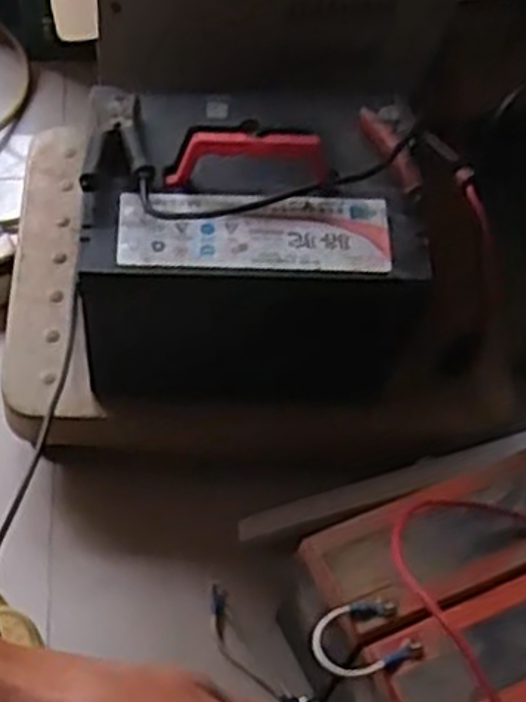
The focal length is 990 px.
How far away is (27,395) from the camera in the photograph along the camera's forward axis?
0.772m

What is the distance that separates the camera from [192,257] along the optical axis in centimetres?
65.6

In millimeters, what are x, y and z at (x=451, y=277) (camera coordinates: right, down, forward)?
(126, -48, 709)

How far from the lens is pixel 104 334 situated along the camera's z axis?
702 millimetres

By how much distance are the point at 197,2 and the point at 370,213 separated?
0.204 metres

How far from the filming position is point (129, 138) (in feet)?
2.214

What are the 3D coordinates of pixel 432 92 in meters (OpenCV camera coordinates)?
(0.139, -0.215, 0.887)

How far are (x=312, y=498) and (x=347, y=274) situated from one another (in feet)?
0.690

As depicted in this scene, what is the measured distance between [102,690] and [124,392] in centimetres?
49.8

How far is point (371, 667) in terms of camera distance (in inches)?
23.79

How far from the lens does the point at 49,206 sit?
879 mm

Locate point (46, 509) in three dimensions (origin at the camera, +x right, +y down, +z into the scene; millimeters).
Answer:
(-183, 134, 820)

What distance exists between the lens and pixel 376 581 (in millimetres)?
643

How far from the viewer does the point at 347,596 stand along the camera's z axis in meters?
0.642

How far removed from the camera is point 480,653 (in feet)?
2.031
